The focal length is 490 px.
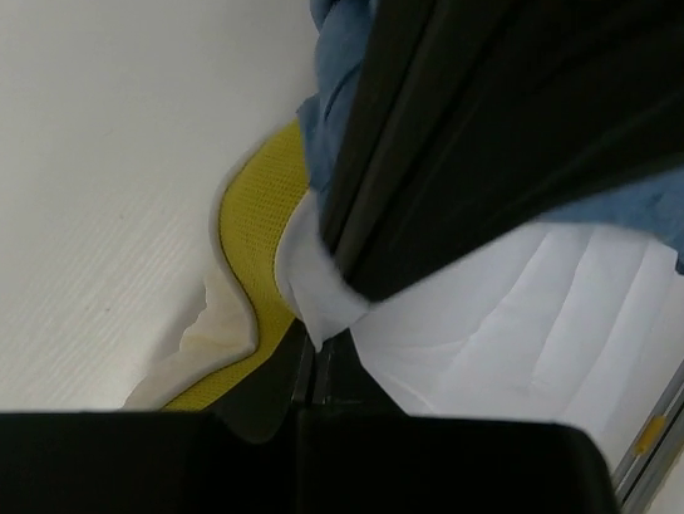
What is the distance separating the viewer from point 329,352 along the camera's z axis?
0.11 meters

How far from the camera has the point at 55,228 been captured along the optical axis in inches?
13.03

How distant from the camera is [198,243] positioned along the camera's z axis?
0.35 m

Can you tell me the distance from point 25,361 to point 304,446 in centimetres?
35.8

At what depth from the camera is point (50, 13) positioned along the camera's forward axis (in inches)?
13.09

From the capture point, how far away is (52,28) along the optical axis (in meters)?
0.33

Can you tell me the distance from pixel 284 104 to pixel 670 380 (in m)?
0.40

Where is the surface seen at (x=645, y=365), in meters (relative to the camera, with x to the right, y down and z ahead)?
(0.261, 0.093, 0.417)

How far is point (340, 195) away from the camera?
7.7 centimetres

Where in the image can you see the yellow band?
(259, 210)

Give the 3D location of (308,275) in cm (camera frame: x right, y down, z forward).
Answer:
(-0.9, 0.5, 12.8)

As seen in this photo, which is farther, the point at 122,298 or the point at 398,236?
the point at 122,298

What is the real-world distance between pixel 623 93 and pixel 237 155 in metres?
0.32

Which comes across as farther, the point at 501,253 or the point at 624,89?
the point at 501,253

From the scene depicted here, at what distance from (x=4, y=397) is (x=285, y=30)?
1.049 feet

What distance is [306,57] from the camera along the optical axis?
1.195ft

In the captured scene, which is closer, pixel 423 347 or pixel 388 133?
pixel 388 133

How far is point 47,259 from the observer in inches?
12.98
